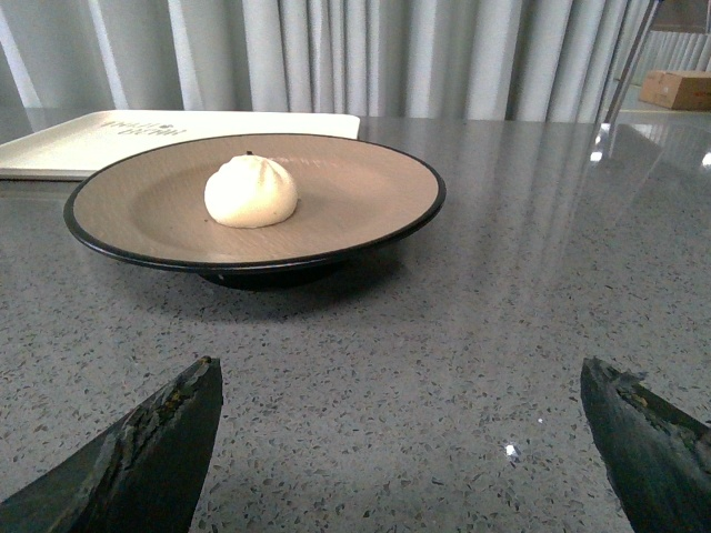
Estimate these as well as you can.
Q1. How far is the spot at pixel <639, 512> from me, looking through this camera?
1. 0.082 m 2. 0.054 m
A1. 1

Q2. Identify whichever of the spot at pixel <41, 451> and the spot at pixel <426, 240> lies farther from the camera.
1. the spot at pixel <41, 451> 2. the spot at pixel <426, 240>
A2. 2

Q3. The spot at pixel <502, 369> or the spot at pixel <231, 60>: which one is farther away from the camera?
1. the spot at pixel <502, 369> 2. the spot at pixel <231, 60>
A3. 2

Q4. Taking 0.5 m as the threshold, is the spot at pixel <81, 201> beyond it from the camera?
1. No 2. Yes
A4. 1

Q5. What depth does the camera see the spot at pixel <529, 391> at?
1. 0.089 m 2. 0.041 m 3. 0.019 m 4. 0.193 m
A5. 4

